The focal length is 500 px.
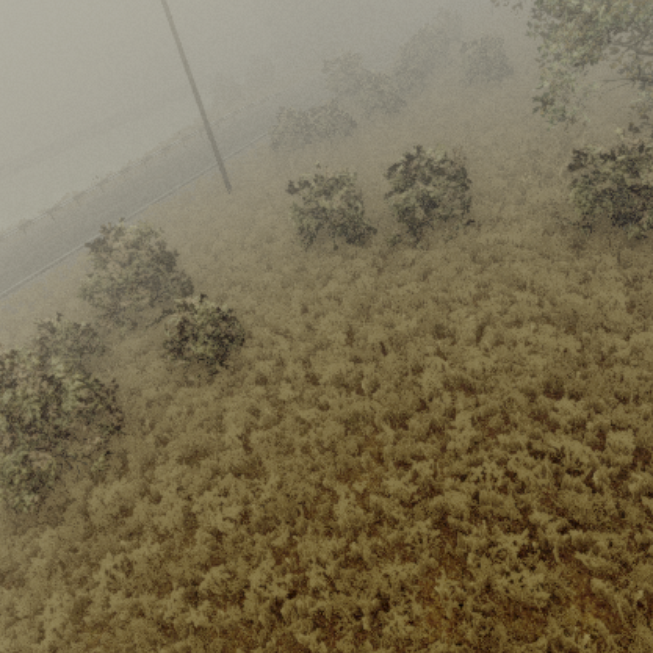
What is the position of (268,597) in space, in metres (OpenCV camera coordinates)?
(-1.02, 4.54, 8.84)

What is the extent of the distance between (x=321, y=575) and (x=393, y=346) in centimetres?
587

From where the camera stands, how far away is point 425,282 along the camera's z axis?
1463 centimetres

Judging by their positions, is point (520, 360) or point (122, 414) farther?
point (122, 414)

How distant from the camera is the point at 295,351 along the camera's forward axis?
1335 centimetres

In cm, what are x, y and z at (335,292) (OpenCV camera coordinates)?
(23, -112, 1550)

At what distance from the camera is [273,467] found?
1039 cm

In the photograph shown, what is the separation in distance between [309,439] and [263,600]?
3.24 meters

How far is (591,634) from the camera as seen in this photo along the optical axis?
294 inches

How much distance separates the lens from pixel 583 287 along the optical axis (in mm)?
12780

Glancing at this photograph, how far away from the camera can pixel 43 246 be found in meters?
26.5

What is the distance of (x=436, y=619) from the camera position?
8018 millimetres

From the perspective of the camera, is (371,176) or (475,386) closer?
(475,386)

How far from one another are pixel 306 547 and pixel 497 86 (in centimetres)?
2917

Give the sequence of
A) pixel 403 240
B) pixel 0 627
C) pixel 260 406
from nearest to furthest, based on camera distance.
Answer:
1. pixel 0 627
2. pixel 260 406
3. pixel 403 240

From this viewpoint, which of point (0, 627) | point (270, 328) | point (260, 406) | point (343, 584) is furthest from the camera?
point (270, 328)

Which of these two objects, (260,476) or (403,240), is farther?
(403,240)

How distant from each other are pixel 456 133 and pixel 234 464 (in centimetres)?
1934

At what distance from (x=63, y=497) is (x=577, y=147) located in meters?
19.5

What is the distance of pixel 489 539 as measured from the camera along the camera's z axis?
8.62m

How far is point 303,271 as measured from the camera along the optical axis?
17.5 m
